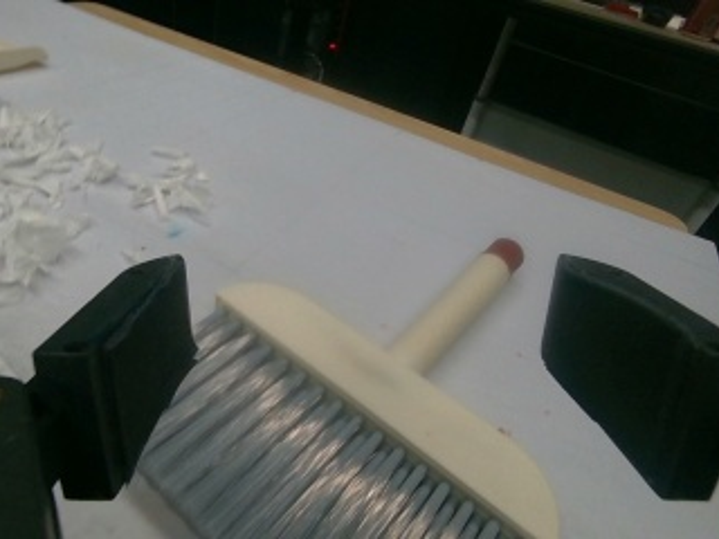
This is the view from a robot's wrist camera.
Input: Does the spot at (225, 405) or the spot at (601, 409) sit farther from the camera?
Output: Looks like the spot at (225, 405).
Input: Let me know whether the brush seen at (383, 394) is farther from the camera than 10 cm. Reply YES or NO.
Output: YES
Input: How much is the distance from the spot at (225, 405) to the brush seen at (383, 394)? (Unit: cm)
Output: Best guess: 6.1 cm.
Input: Which sits closer to the camera, the spot at (178, 185) or the spot at (699, 407), in this frame?
Output: The spot at (699, 407), by the look of it.
Input: The spot at (93, 111) is how far from the camera? (Unit: cm)
Output: 36.6 cm, roughly.
Input: Find the real distance, not the image one, between the spot at (601, 409) and the spot at (699, 407). (Unit: cm)
Output: ~1.8 cm
Input: What distance separates the spot at (93, 111) from the spot at (598, 510)? (Unit: cm)
Output: Approximately 41.0 cm.
Input: Work out which of the spot at (32, 169) and the spot at (598, 510) is closer to the camera.
Output: That's the spot at (598, 510).
